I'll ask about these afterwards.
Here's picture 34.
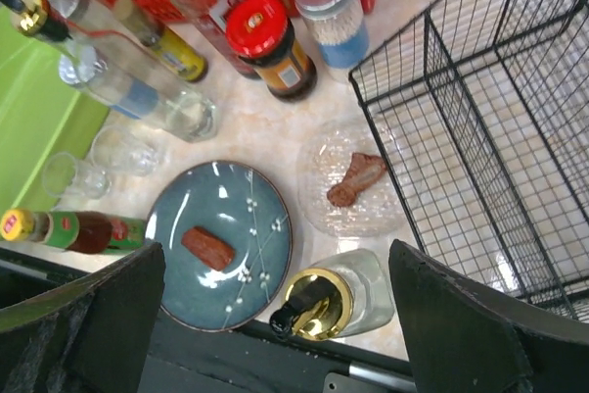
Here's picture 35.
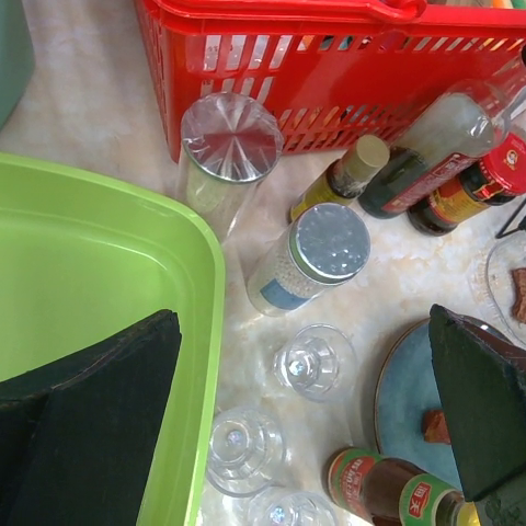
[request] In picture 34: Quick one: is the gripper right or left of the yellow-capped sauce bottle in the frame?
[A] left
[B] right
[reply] B
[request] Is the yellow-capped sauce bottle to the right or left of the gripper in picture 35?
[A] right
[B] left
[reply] A
